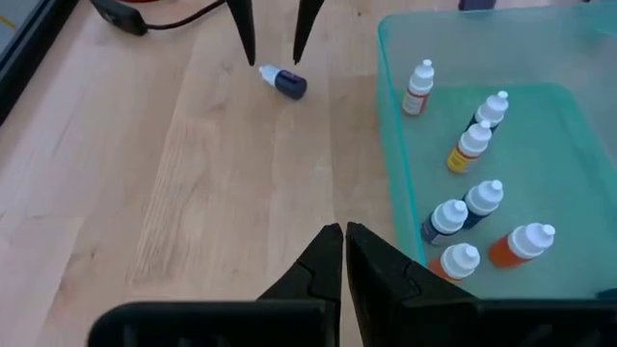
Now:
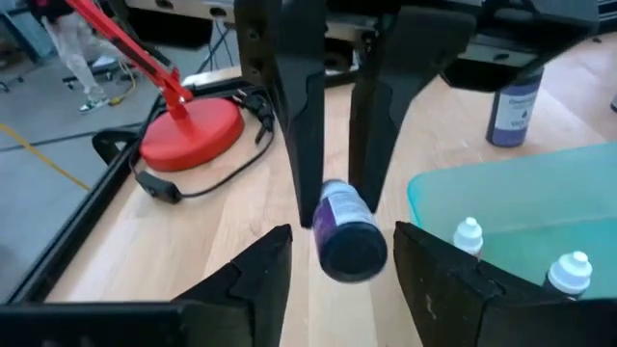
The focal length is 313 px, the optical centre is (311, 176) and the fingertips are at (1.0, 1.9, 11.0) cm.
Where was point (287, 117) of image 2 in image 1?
out of view
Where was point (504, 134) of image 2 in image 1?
[476, 2]
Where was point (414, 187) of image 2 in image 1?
[385, 26]
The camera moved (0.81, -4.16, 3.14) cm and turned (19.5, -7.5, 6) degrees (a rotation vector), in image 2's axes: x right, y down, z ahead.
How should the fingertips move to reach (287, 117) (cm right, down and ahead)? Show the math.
Same point in image 1: out of view, so can't triangulate
Depth by eye: about 11.3 cm
Right of the camera = (x - centre x) * depth / focal length = (287 - 311) * 11.3 / 313 = -0.9 cm
Down from the camera = (y - centre y) * depth / focal length = (117 - 176) * 11.3 / 313 = -2.1 cm
Offset = (right, down, depth) - fingertips = (-0.9, -2.1, 11.3) - (1.0, 1.9, 11.0) = (-1.9, -4.0, 0.3) cm
Between the fingers? no
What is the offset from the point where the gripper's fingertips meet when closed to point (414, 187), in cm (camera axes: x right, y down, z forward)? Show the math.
Same point in image 1: (385, 26)
Lens distortion: small
Corrected for the turn = (385, 26) rotated by (-19.5, 7.5, -6) degrees = (410, 131)
Shift in y = 131 - 187 = -56 px
Pixels from centre = 131 - 176 = -45 px
Depth = (focal length * move down - pixels from centre * move ahead) / shift = (313 * (-4.16) - (-45) * 3.14) / (-56) = (-1302.08 - (-141.3)) / (-56) = -1160.78 / (-56) = 20.7 cm
Right of the camera = (x - centre x) * depth / focal length = (414 - 311) * 20.7 / 313 = 6.8 cm
Down from the camera = (y - centre y) * depth / focal length = (187 - 176) * 20.7 / 313 = 0.7 cm
Offset = (right, down, depth) - fingertips = (6.8, 0.7, 20.7) - (1.0, 1.9, 11.0) = (5.8, -1.2, 9.7) cm
Between the fingers? no
